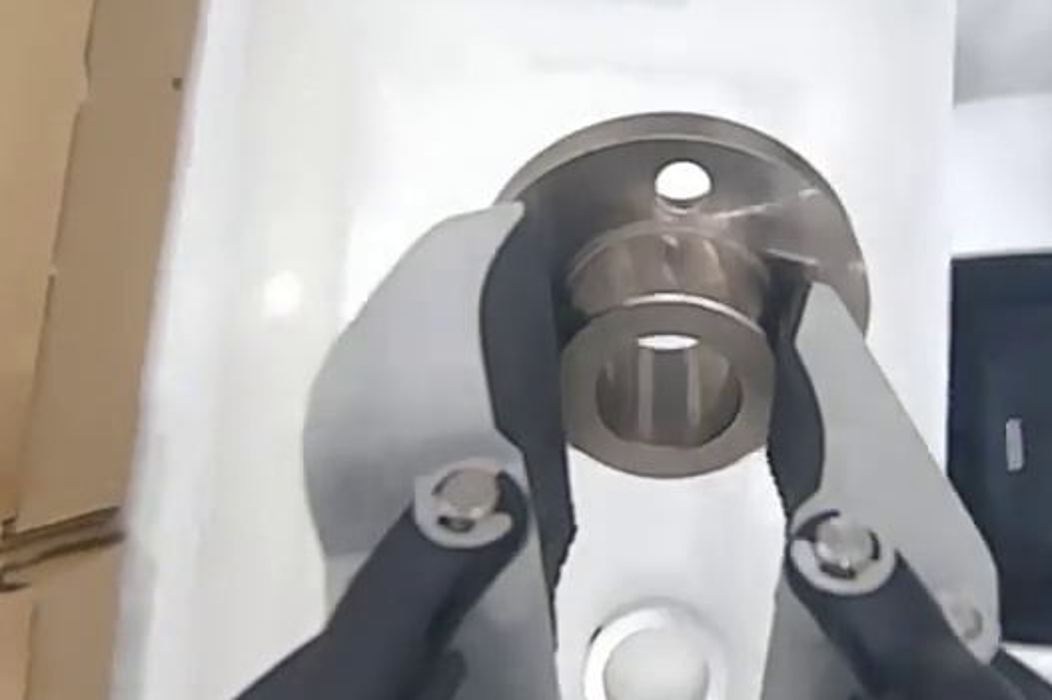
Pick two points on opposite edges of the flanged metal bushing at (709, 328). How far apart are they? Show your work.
True span ≈ 4.6 cm
Opposite edges: (651, 114), (743, 452)
Apparent span = √((743 - 651)² + (452 - 114)²) = 350 px
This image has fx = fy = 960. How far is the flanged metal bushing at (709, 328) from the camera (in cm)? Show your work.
Depth = focal length · true span / apparent span = 960 · 4.6 / 350 = 12.6 cm
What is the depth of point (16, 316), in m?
0.332
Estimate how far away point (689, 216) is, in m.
0.126
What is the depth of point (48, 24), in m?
0.339
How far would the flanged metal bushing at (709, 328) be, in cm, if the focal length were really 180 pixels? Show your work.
Depth = focal length · true span / apparent span = 180 · 4.6 / 350 = 2.4 cm
